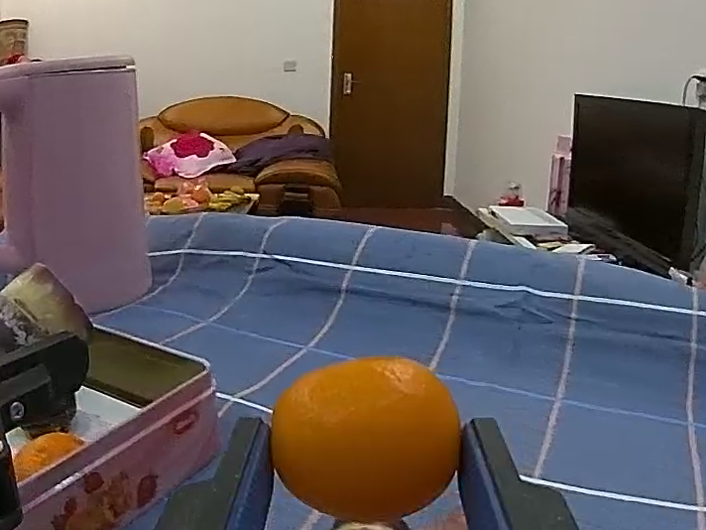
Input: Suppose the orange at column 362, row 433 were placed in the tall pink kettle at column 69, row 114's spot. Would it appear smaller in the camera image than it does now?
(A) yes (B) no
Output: (A) yes
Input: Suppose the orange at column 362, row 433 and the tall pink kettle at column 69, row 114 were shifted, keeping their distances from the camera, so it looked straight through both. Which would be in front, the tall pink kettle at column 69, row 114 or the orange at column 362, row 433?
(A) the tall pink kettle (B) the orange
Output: (B) the orange
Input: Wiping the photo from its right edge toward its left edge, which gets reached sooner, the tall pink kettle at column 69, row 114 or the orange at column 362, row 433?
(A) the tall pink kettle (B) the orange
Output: (B) the orange
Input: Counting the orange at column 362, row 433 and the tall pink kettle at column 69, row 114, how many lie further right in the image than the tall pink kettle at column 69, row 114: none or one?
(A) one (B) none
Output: (A) one
